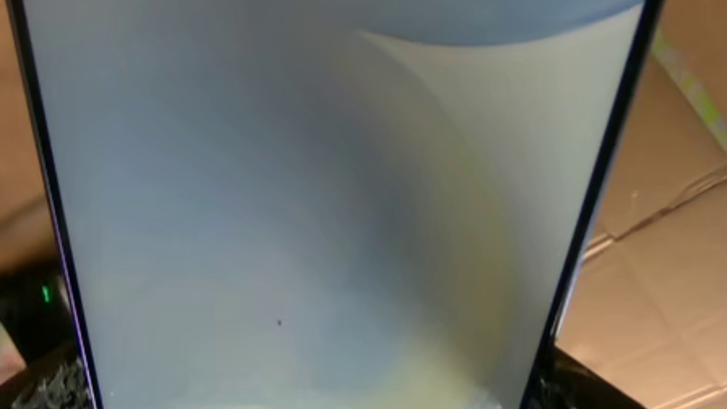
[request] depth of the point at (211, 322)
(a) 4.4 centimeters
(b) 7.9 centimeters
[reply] b
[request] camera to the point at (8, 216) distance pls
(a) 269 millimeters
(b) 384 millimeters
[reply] b
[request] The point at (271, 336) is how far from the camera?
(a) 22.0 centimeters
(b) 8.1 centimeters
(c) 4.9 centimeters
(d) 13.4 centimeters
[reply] b
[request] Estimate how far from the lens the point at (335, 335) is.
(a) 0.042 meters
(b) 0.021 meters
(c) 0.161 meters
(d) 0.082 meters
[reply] d
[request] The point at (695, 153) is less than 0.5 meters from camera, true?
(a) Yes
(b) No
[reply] b
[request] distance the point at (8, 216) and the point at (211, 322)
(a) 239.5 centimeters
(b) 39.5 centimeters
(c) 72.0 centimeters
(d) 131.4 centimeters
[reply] b
